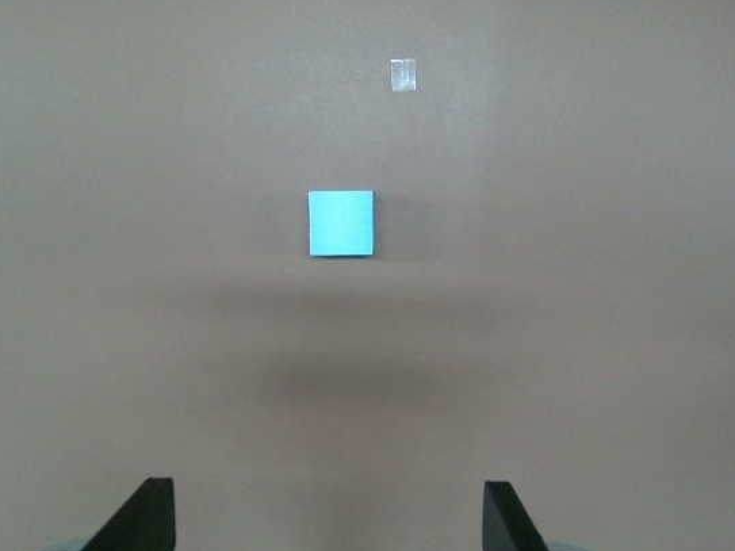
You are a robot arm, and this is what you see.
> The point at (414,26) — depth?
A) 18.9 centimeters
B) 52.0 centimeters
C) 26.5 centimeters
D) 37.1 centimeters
B)
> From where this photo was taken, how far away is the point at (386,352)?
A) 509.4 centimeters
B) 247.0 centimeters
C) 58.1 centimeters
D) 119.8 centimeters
C)
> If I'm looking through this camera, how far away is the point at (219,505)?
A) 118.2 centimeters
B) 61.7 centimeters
B)
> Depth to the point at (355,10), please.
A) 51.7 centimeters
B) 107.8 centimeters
A)
